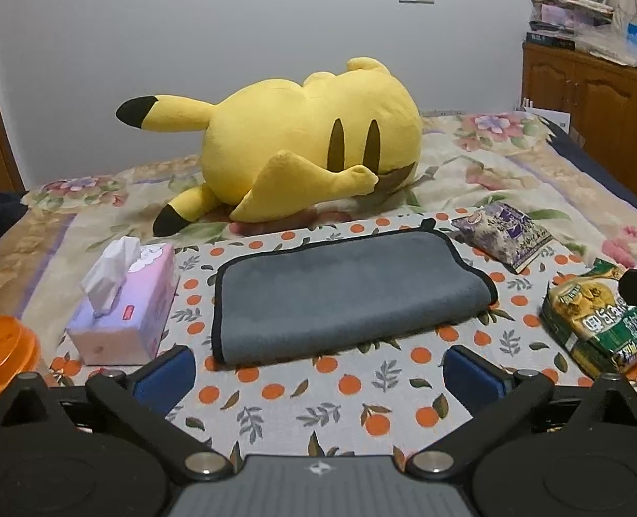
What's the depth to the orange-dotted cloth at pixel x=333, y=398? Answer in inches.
about 12.9 inches
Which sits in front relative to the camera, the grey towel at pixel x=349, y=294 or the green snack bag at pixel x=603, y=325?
the green snack bag
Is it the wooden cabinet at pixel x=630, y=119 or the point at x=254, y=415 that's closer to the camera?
the point at x=254, y=415
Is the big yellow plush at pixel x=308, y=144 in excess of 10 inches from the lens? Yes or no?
yes
